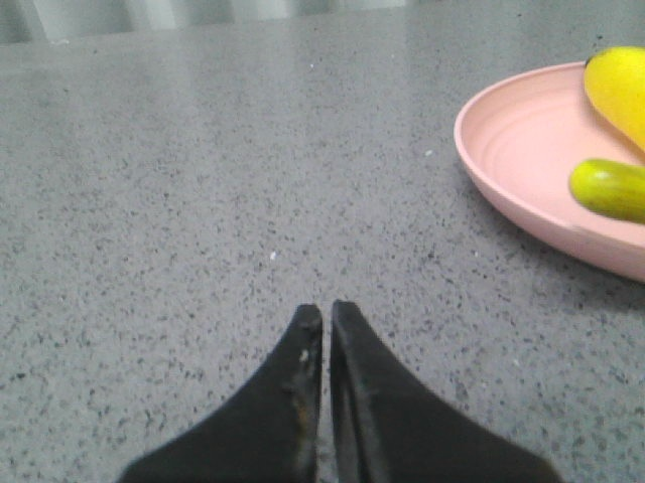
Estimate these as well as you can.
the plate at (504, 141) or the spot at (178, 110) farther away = The spot at (178, 110).
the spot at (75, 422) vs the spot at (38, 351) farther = The spot at (38, 351).
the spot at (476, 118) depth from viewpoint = 26.8 cm.
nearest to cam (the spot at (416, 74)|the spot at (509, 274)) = The spot at (509, 274).
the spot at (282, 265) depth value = 21.5 cm.
